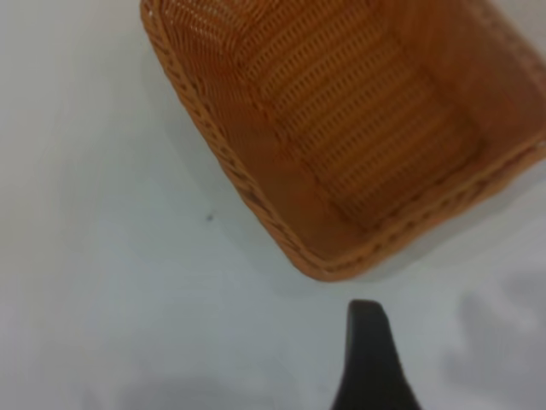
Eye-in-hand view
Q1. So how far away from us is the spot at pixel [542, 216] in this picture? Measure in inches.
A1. 15 inches

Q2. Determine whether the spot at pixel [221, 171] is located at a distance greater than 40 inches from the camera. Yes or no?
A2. no

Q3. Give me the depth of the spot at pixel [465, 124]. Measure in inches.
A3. 16 inches

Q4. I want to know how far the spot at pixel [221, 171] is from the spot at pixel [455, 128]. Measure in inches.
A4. 8 inches

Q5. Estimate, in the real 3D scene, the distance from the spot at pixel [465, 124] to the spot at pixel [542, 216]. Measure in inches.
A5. 3 inches

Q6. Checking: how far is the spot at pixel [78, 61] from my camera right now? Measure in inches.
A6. 22 inches

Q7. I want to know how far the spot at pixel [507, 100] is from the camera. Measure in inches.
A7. 14 inches

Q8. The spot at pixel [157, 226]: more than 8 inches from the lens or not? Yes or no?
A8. yes

